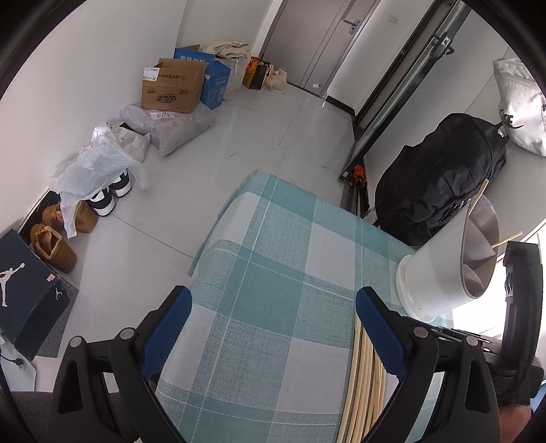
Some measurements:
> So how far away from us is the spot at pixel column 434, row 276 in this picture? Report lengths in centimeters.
19.5 centimetres, roughly.
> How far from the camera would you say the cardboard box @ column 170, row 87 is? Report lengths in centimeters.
About 64.6 centimetres from the camera.
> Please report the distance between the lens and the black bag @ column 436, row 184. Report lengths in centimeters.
It's roughly 36.8 centimetres from the lens.
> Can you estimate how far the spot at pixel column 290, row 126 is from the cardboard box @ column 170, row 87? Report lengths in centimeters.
approx 82.1 centimetres
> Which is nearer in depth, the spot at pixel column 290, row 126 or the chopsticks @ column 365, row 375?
Going with the chopsticks @ column 365, row 375.
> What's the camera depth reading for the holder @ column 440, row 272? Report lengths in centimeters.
18.7 centimetres or so.
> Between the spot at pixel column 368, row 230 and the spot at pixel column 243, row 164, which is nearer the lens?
The spot at pixel column 368, row 230 is nearer.
